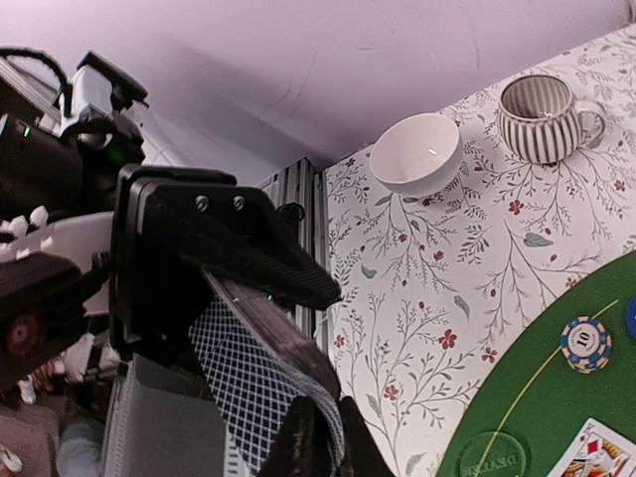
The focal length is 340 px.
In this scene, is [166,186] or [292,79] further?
[292,79]

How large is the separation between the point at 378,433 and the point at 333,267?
22.3cm

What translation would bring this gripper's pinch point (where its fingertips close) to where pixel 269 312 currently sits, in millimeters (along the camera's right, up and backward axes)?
(-17, 29, -9)

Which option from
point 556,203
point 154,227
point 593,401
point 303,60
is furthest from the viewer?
point 303,60

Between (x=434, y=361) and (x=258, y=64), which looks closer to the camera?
(x=434, y=361)

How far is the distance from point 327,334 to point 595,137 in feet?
1.27

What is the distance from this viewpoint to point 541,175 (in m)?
0.33

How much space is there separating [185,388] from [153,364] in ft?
0.06

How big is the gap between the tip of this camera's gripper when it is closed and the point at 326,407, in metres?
0.02

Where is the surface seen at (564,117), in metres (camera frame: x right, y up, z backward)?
(0.246, 0.119, -0.265)

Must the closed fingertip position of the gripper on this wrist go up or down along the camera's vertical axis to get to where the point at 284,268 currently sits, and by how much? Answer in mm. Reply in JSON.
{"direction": "up", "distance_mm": 41}

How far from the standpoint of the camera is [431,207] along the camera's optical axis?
0.40 metres

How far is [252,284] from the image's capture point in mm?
113

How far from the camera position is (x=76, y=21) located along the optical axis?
0.39 meters

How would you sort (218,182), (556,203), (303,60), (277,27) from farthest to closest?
1. (303,60)
2. (277,27)
3. (556,203)
4. (218,182)

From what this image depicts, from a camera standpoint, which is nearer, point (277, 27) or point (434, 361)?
point (434, 361)

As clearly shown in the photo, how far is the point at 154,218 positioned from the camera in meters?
0.12

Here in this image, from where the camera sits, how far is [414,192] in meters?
0.38

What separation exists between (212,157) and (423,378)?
0.55m

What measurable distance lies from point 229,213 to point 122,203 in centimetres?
4.8

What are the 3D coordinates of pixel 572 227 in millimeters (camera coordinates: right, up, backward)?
(255, 10, -277)

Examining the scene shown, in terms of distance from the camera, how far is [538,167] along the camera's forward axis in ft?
1.10

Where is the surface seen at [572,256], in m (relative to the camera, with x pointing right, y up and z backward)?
(0.243, -0.020, -0.263)

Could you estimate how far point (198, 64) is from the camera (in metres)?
0.49

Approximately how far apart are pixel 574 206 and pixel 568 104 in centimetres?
10.5

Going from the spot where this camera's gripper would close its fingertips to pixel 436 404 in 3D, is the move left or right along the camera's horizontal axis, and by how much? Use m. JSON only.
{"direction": "right", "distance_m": 0.107}

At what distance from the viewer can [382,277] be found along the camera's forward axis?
1.293 ft
